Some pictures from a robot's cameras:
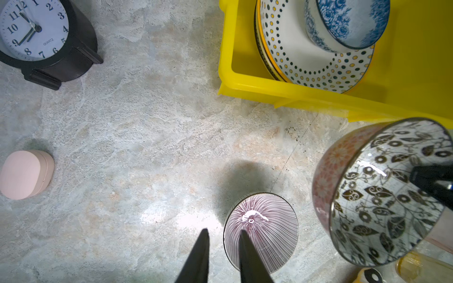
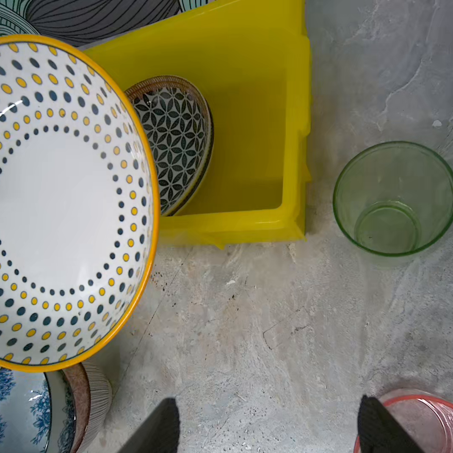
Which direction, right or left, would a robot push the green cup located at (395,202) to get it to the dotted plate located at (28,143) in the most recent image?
left

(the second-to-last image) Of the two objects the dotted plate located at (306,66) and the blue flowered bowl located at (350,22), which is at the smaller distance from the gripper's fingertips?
the dotted plate

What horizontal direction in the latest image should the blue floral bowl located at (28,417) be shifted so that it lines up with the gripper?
right

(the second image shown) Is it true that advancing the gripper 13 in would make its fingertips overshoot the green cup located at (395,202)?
yep

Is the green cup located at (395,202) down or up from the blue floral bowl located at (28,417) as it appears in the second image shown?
up

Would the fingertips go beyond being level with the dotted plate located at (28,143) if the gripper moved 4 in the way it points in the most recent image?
nope

